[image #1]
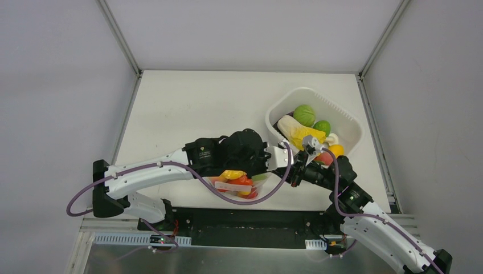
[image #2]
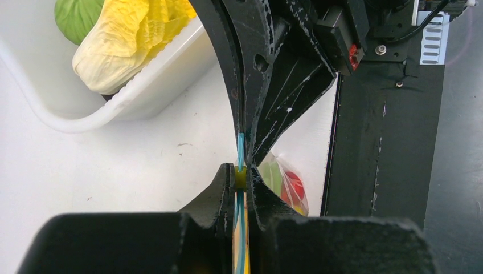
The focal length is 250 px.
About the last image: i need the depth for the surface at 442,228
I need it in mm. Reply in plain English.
Looks like 326mm.
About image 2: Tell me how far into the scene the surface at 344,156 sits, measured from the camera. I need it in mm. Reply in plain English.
It's about 356mm away.
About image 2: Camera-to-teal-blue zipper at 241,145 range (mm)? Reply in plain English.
142mm, roughly.
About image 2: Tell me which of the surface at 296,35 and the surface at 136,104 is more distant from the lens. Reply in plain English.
I'd go with the surface at 136,104.
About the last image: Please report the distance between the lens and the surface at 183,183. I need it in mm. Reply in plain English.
About 416mm from the camera.
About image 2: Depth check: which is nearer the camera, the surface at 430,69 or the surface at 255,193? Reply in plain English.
The surface at 255,193.
